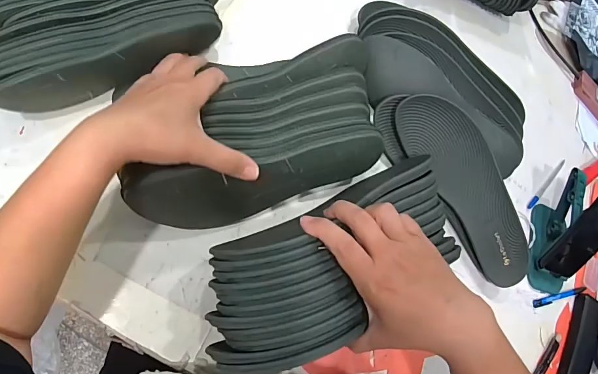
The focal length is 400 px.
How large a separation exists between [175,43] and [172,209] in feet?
0.57

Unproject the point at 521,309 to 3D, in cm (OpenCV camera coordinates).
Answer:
(31.7, 15.8, 47.8)

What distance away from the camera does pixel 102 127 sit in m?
0.26

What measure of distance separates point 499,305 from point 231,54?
469 millimetres

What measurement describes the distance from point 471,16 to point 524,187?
0.973 ft

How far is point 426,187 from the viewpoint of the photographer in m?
0.41

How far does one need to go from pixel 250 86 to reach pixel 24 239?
0.802 ft

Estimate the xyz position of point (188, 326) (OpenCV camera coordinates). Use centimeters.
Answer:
(-10.6, 13.8, 36.9)

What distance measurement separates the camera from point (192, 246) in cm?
39.4

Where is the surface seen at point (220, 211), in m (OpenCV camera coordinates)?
(-0.074, 0.023, 0.375)

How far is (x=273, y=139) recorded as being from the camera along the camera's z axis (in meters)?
0.36

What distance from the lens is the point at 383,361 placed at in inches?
16.09

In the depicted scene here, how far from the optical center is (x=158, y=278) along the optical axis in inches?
14.79

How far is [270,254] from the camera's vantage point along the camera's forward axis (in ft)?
1.06

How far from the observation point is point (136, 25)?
1.181 feet

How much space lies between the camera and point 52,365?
0.86 meters

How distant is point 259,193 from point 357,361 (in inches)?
8.15

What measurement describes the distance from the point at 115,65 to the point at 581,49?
803 mm
